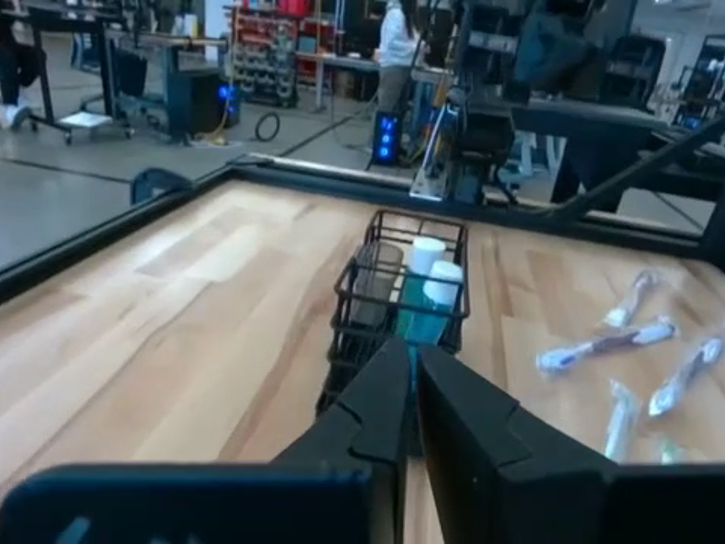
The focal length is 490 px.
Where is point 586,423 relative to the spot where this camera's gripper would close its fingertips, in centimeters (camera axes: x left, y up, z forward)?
(-15.0, -8.9, 23.7)

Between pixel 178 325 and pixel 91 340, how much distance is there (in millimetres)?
62

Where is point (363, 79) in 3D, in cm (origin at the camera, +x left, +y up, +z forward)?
(-0.6, 167.2, 425.3)

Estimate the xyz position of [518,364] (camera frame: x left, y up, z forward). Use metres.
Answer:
(-0.130, -0.077, 0.403)

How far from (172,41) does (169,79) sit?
33.0 centimetres

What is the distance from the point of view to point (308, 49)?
4.088 meters

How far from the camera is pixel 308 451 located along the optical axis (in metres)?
0.061

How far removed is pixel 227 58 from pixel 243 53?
7.38 inches

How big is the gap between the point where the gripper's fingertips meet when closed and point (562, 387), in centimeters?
31.9

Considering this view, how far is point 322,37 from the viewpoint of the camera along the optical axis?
403.0 centimetres

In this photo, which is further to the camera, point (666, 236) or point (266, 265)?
point (666, 236)

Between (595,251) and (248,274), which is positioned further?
(595,251)

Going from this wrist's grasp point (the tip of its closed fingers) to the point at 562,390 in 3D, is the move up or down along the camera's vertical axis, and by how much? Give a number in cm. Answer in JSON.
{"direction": "down", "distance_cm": 7.3}

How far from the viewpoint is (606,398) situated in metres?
0.377

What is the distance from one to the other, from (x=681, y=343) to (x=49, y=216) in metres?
2.550

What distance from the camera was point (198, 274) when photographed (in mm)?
469

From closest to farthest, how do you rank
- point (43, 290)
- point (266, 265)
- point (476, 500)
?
1. point (476, 500)
2. point (43, 290)
3. point (266, 265)

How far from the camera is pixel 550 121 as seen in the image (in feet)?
3.375

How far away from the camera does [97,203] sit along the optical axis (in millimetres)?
2484

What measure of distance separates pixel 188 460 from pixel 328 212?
0.436 meters

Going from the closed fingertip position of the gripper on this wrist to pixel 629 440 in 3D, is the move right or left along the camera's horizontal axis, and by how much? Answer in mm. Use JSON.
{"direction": "right", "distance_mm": 174}

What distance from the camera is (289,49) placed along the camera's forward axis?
13.336 ft

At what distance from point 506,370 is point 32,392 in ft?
1.108

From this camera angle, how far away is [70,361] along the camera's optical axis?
0.336 metres

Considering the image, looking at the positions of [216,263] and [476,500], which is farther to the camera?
[216,263]

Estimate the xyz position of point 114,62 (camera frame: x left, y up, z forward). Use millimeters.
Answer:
(1778, 1496, 3501)

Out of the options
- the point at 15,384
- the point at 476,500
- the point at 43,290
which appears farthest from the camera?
the point at 43,290
